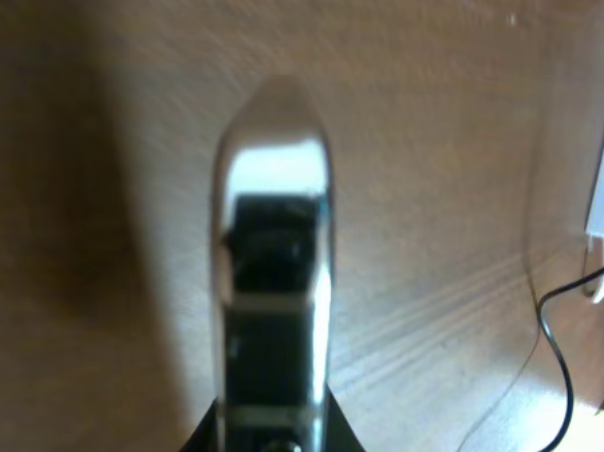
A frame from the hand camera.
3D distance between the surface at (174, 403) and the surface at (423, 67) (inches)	6.2
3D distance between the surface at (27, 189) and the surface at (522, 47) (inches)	9.7
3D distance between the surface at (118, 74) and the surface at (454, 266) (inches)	7.6
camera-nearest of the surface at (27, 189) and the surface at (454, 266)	surface at (27, 189)
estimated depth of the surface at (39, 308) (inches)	3.8
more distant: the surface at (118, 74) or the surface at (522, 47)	surface at (522, 47)
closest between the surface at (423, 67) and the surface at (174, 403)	surface at (174, 403)
